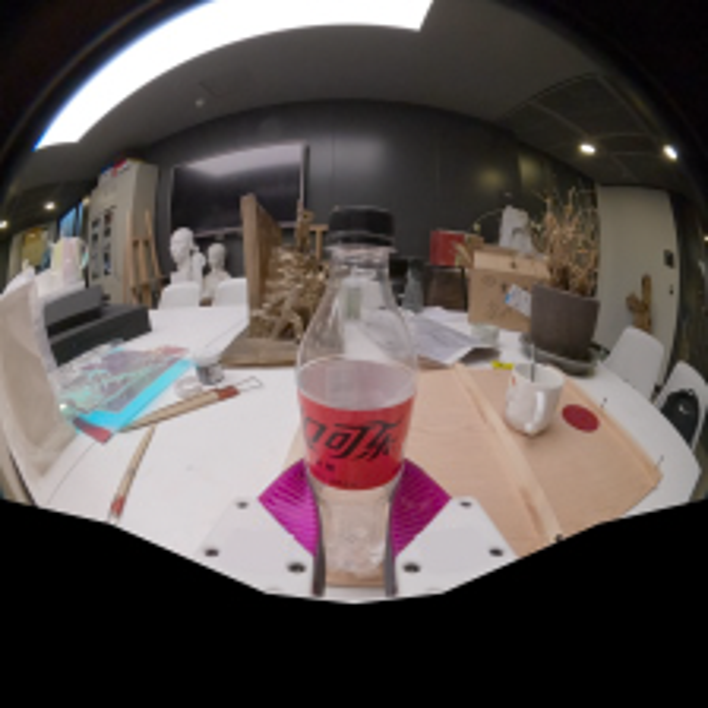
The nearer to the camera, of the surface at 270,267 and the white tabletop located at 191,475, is the white tabletop located at 191,475.
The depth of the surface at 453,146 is 2064 millimeters.
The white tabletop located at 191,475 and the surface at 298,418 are 183 millimeters apart.
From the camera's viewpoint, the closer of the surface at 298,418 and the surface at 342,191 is the surface at 298,418.
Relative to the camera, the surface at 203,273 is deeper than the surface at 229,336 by 1561 millimeters.
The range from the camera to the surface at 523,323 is 873 millimeters.
